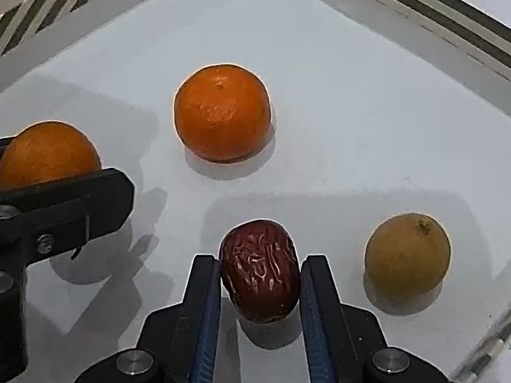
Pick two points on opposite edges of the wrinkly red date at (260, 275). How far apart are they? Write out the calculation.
Actual span ~ 2.8 cm
Opposite edges: (247, 222), (273, 322)
Span in the image = sqrt((273 - 247)**2 + (322 - 222)**2) = 103 px
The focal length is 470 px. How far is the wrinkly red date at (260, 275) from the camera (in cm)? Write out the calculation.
Distance = focal length * actual span / span in the image = 470 * 2.8 / 103 = 12.8 cm
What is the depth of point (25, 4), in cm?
19.8
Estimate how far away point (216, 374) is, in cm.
12.7
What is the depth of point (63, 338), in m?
0.14
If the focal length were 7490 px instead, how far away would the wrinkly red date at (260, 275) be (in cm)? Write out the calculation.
Distance = focal length * actual span / span in the image = 7490 * 2.8 / 103 = 203.6 cm
